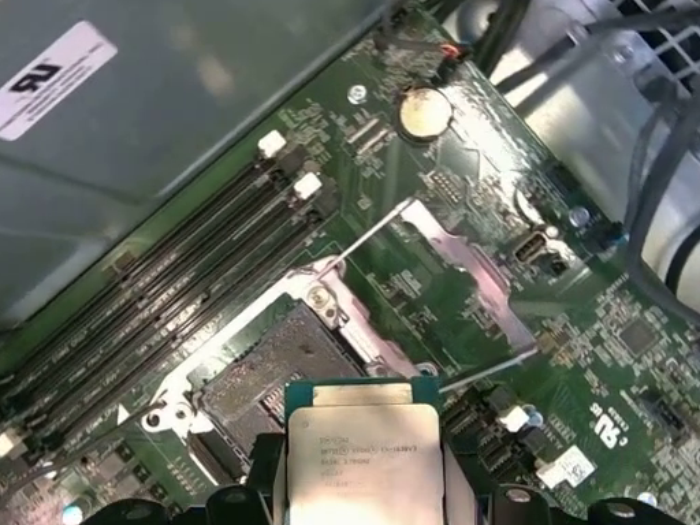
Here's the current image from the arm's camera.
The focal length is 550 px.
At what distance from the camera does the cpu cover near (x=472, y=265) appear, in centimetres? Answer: That's 21.8 cm.
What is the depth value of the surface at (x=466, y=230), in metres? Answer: Approximately 0.218 m.
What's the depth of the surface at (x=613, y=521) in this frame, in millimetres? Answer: Around 106 mm.
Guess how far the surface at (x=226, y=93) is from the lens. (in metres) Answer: Depth: 0.174 m.
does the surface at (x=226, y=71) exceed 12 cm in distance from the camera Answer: yes
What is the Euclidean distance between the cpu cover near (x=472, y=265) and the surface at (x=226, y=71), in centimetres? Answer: Close to 11.9 cm.
